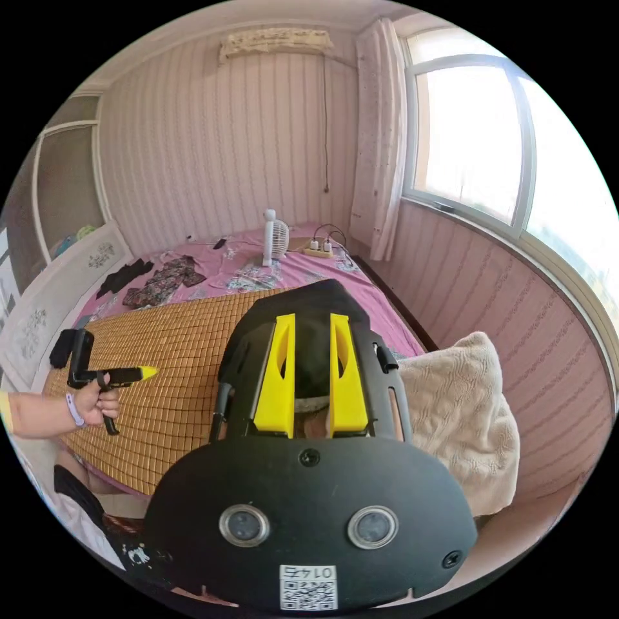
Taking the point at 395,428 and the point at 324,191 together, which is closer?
the point at 395,428

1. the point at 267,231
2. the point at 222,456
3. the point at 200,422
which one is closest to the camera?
the point at 222,456

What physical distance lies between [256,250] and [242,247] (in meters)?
0.138

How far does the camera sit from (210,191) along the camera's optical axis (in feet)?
4.172

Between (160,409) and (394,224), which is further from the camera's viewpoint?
(394,224)

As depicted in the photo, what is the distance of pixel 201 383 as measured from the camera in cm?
47.5

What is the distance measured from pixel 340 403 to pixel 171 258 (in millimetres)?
1696

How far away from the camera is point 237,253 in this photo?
1.164 m

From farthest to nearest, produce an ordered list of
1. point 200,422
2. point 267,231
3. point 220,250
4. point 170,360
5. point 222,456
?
point 220,250 → point 267,231 → point 170,360 → point 200,422 → point 222,456

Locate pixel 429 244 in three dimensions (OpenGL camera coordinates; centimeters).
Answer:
(75.3, 43.1, -92.6)

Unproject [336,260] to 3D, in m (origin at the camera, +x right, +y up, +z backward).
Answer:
(0.172, 0.318, -1.030)

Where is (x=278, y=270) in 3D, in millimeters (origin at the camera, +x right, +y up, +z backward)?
(-163, 242, -976)

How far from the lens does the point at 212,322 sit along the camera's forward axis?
679 millimetres

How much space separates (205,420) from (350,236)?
6.053 feet

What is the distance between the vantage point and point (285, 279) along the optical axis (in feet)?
2.965

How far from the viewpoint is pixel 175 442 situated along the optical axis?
1.117 feet

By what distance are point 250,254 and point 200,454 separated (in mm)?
1241

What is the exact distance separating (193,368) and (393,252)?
57.90 inches

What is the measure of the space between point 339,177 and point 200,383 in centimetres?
177.2

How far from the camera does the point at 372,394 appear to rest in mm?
66

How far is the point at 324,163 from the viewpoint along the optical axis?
1.233 m

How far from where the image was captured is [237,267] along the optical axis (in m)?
1.017

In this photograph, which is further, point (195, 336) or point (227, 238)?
point (227, 238)
